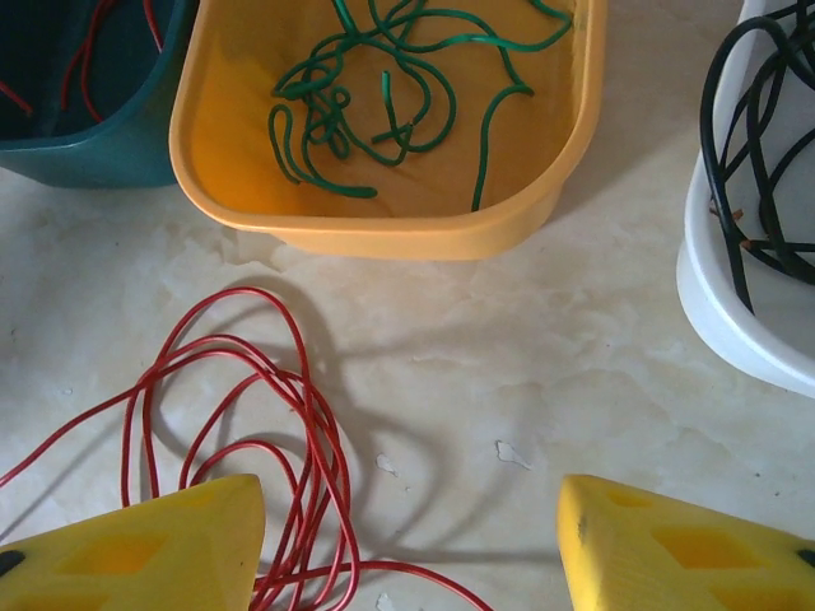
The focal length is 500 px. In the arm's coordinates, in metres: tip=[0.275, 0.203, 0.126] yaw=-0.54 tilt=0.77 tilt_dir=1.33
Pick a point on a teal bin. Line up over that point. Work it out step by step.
Teal bin: pixel (57, 147)
Going straight down, the gripper lands at: (487, 474)
Gap right in the image ≈ -0.170 m
Gap up in the image ≈ 0.135 m
Image right, in the arm's axes = (cos(yaw), sin(yaw)) = (cos(-0.54), sin(-0.54)) = (0.858, -0.514)
Image up, in the arm's axes = (-sin(yaw), cos(yaw)) = (0.514, 0.858)
Move = gap right × image right + gap up × image up = -0.170 × (0.858, -0.514) + 0.135 × (0.514, 0.858) = (-0.076, 0.203) m
Goal = tip + move = (0.275, 0.203) + (-0.076, 0.203) = (0.199, 0.406) m
Length of the move = √((-0.076)² + 0.203²) = 0.217 m
Lined up to begin with (within 0.02 m)? 0.217 ≥ 0.02, so no
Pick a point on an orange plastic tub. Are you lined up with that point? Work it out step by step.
Orange plastic tub: pixel (247, 41)
Going straight down, the gripper lands at: (487, 474)
Gap right in the image ≈ -0.097 m
Gap up in the image ≈ 0.193 m
Image right, in the arm's axes = (cos(yaw), sin(yaw)) = (cos(-0.54), sin(-0.54)) = (0.858, -0.514)
Image up, in the arm's axes = (-sin(yaw), cos(yaw)) = (0.514, 0.858)
Move = gap right × image right + gap up × image up = -0.097 × (0.858, -0.514) + 0.193 × (0.514, 0.858) = (0.016, 0.215) m
Goal = tip + move = (0.275, 0.203) + (0.016, 0.215) = (0.291, 0.418) m
Length of the move = √(0.016² + 0.215²) = 0.216 m
Lined up (within 0.02 m)? 0.216 ≥ 0.02, so no
